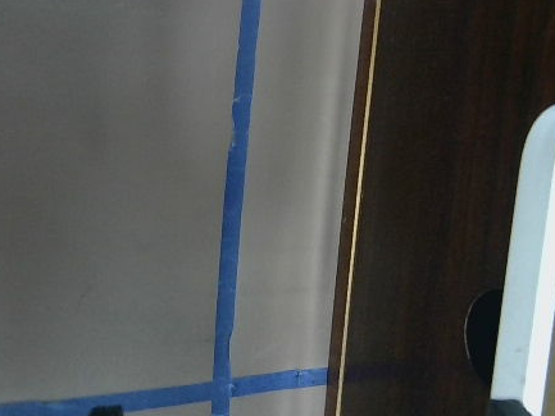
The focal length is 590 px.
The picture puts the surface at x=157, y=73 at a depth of 27cm.
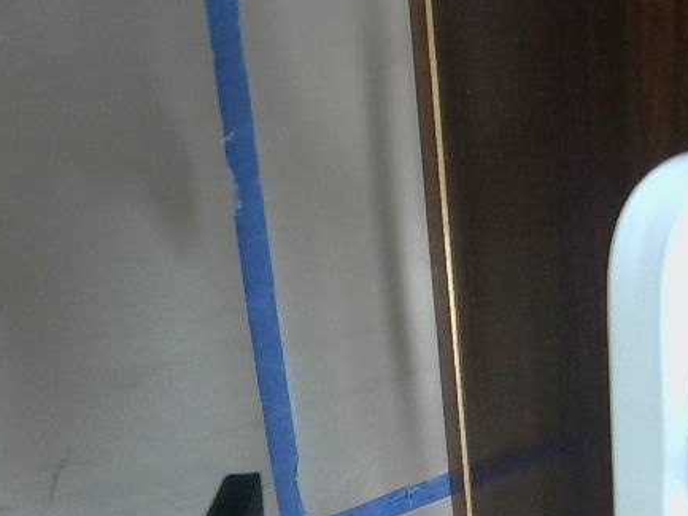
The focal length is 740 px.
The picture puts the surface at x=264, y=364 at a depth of 25cm.
